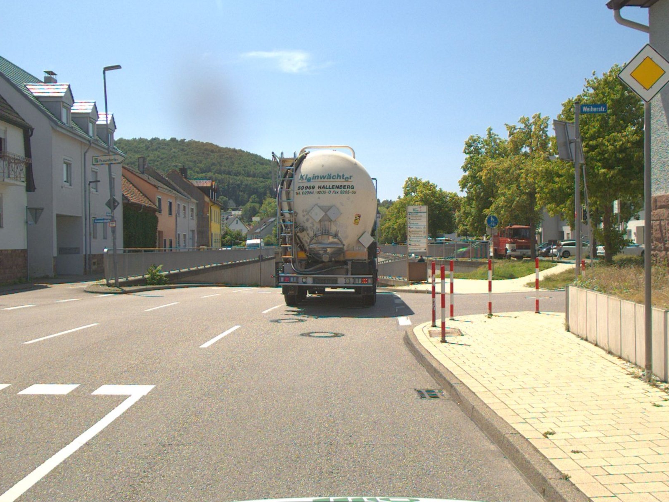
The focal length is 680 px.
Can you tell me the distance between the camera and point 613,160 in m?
26.9

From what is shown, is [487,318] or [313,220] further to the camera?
[313,220]

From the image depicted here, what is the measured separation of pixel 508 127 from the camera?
44.2 meters

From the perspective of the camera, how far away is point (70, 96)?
37878 mm

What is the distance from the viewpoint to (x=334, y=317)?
15.1 m

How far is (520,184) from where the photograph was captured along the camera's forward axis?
42.6 meters

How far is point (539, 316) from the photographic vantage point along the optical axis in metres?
12.8

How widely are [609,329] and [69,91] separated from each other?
35755mm

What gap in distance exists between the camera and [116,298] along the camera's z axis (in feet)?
71.6

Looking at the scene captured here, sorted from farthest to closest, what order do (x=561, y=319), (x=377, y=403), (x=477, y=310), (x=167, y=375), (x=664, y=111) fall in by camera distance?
(x=477, y=310) > (x=561, y=319) > (x=664, y=111) > (x=167, y=375) > (x=377, y=403)

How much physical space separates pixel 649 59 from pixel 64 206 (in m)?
35.1

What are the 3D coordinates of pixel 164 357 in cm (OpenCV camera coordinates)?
(-238, 141, 943)

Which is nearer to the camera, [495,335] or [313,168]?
[495,335]

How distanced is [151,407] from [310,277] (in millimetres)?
9671

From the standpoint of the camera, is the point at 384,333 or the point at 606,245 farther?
the point at 606,245

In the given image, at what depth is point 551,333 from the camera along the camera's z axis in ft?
34.0

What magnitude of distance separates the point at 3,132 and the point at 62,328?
2025 centimetres

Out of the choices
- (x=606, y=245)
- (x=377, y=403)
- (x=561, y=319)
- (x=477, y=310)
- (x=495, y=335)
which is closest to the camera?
(x=377, y=403)

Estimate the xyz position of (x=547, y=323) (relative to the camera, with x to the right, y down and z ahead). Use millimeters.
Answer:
(3723, 1201, 11819)

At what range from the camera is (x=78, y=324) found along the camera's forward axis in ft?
44.2

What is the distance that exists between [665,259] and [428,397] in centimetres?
605

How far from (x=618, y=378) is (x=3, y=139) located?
95.2ft

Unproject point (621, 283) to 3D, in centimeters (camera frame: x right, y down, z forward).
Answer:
(386, 41, 908)
